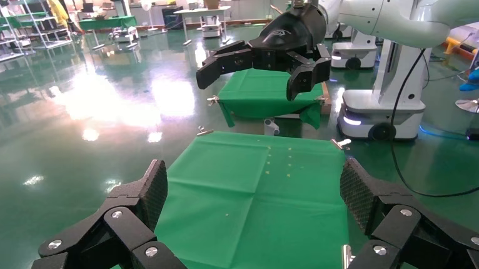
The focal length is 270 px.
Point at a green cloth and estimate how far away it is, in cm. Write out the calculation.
Position in the image: (252, 95)
Edges: (219, 97), (315, 99)
Span in pixels = √((315 - 219)² + (99 - 97)²) = 96 px
True span ≈ 51.1 cm
Depth = focal length × true span / span in pixels = 270 × 51.1 / 96 = 143.7 cm
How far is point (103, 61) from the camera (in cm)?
435.9
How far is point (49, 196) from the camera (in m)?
1.743
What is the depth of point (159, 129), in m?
2.448
